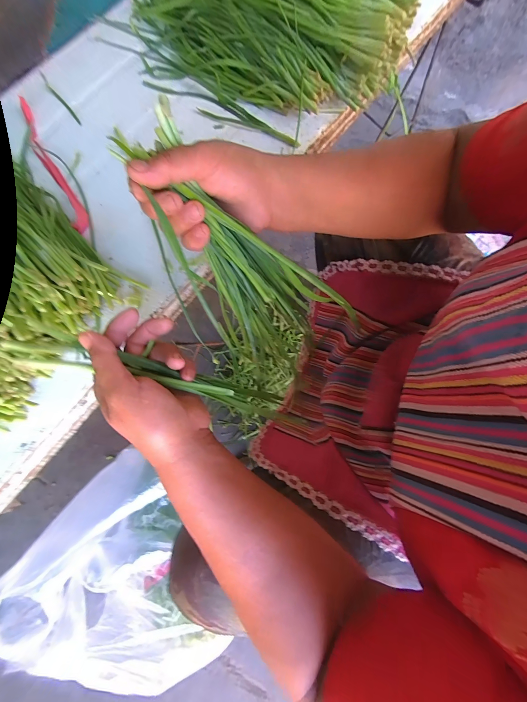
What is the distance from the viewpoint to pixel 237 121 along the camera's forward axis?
376mm

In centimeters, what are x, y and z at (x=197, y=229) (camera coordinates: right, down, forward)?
(-5.5, -10.1, 21.5)

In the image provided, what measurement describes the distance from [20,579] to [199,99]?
32.91 inches

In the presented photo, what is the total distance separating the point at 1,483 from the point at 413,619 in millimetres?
403

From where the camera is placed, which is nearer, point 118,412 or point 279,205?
point 118,412

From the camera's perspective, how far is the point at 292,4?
0.336m

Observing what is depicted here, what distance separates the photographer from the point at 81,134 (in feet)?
1.257

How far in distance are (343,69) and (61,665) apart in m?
1.005

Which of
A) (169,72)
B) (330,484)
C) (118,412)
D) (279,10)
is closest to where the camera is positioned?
(118,412)

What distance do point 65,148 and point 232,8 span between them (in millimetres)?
305

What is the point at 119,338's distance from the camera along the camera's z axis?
223mm

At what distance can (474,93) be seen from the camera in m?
0.811

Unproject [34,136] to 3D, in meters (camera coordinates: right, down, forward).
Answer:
(-0.335, -0.314, 0.381)

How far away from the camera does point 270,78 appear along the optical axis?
0.360 m

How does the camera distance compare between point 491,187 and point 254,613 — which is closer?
point 254,613

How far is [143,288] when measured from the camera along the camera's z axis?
0.327 meters

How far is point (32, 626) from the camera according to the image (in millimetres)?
496

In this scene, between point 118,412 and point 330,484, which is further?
point 330,484

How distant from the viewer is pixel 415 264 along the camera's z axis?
32.9 centimetres

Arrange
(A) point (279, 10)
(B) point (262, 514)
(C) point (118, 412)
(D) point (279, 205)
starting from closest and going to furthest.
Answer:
(C) point (118, 412) < (B) point (262, 514) < (D) point (279, 205) < (A) point (279, 10)

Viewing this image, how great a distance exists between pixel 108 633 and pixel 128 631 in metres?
0.036

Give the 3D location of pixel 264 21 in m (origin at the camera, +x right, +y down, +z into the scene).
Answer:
(0.002, -0.443, 0.349)

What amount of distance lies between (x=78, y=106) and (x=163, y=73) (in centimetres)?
13.9
